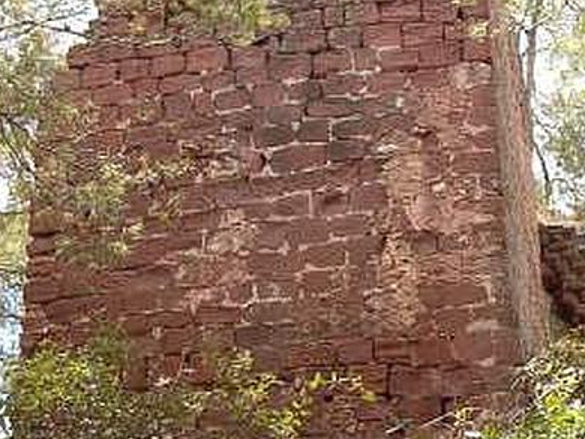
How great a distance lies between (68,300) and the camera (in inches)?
320

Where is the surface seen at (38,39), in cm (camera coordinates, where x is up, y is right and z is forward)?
(84, -118, 727)

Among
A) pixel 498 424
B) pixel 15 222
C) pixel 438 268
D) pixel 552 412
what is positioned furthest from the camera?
pixel 15 222

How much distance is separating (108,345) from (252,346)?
1114 millimetres

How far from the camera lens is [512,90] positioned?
889 cm

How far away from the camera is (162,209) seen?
8012 millimetres

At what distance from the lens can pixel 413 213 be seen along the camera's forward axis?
7.64m

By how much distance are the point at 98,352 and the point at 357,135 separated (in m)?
1.87

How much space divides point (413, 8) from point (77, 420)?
3011mm

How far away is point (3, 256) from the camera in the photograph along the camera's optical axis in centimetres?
1301

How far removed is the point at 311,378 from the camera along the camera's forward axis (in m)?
7.55

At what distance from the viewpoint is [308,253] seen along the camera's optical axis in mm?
7767

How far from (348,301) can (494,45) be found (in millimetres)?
1533

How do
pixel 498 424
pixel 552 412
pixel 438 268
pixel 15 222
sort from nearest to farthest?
pixel 552 412
pixel 498 424
pixel 438 268
pixel 15 222

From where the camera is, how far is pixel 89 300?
26.5 ft

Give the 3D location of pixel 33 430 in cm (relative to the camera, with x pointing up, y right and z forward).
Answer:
(-83, -101, 612)

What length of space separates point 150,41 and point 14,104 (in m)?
1.76

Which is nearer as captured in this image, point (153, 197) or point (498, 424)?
point (498, 424)

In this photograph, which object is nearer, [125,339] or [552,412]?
[552,412]

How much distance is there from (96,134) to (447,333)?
7.26 ft

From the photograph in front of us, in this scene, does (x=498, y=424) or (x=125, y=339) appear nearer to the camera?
(x=498, y=424)

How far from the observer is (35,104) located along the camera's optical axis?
6802mm

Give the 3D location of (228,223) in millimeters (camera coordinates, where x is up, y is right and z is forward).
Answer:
(-23, -325, 7959)
